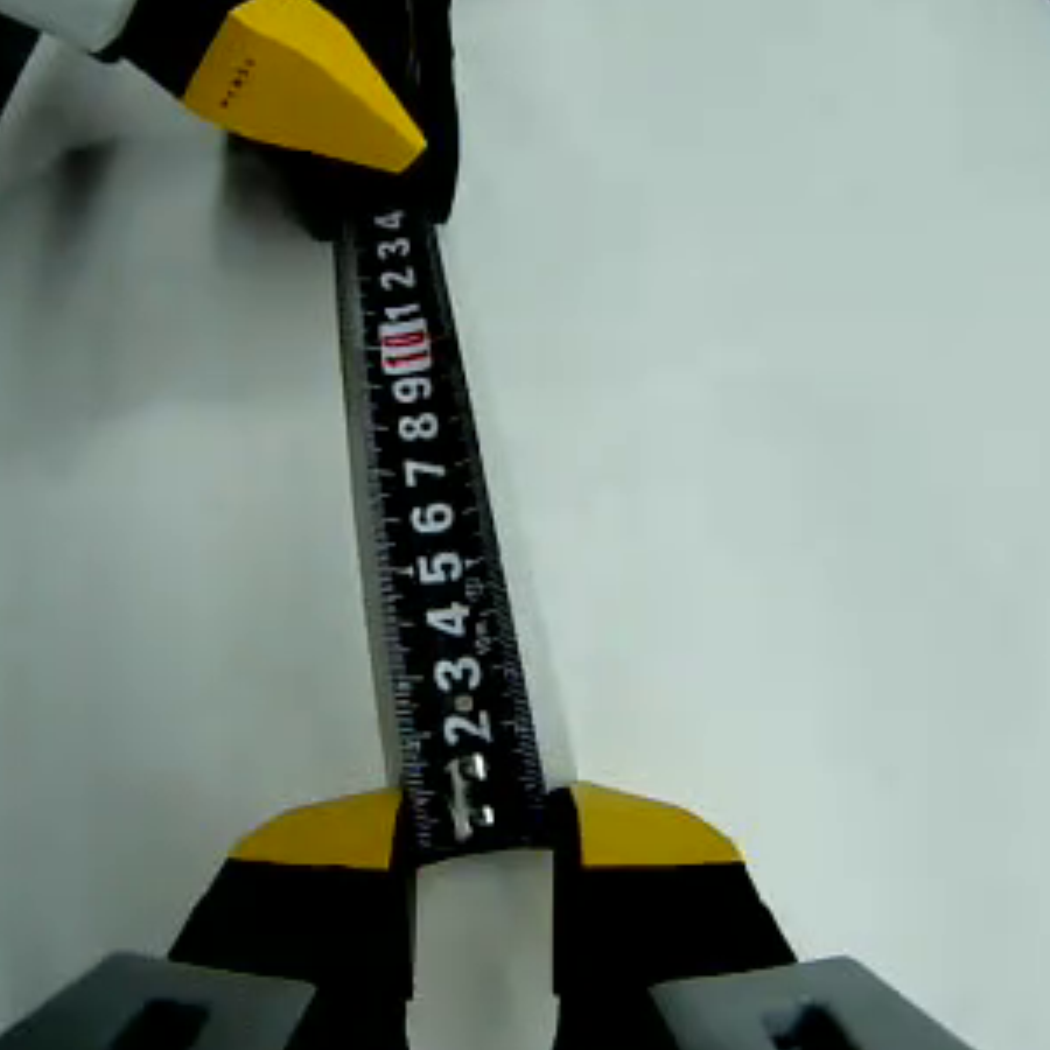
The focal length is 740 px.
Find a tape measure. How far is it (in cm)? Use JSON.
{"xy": [446, 638], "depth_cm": 11.8}
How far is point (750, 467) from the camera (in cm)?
15.5
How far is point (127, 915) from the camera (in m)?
0.115
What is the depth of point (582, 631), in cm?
14.2
